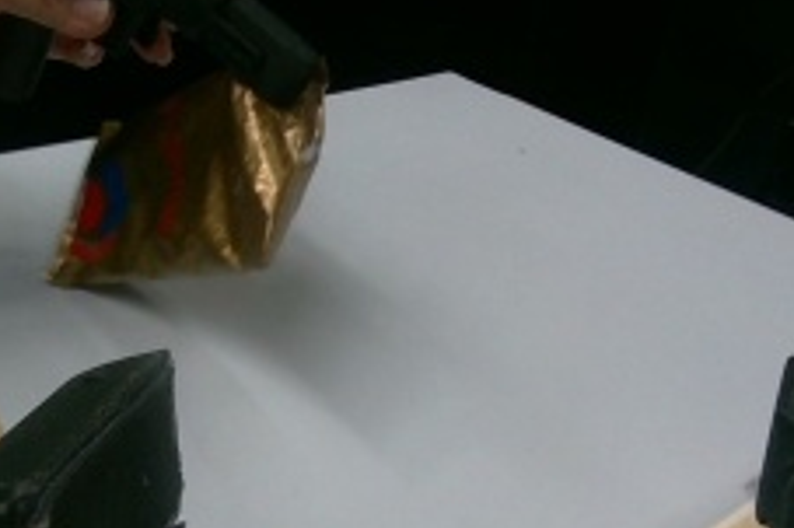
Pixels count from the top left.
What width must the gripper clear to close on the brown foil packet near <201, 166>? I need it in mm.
Approximately 82 mm
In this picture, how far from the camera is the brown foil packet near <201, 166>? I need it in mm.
Approximately 341 mm
